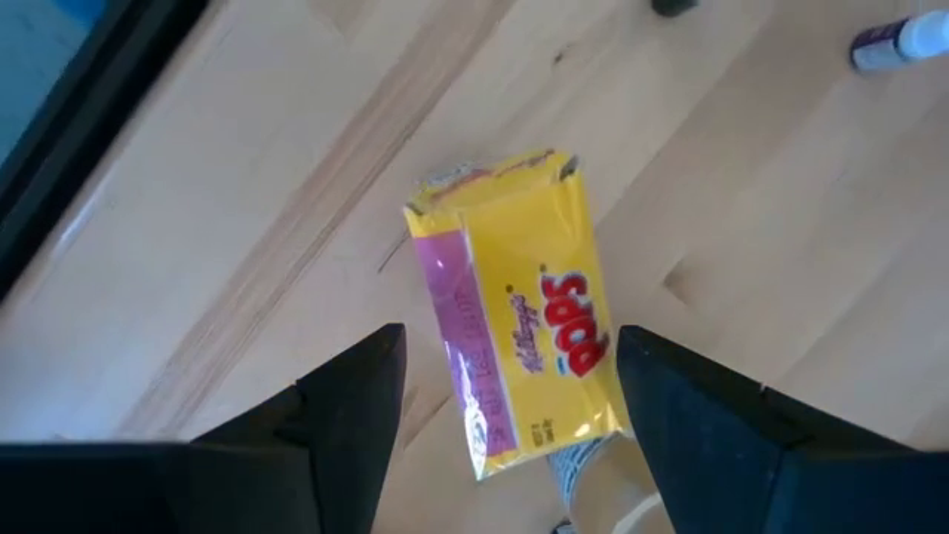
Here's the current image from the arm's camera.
[request] Where is the yellow packet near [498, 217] left-right relative to the gripper fingers, and how far?
[reply] It's 0.5 cm left.
[request] What advance is still needed to bring the fingertips level with the yellow packet?
[reply] Looks like 0.6 cm.
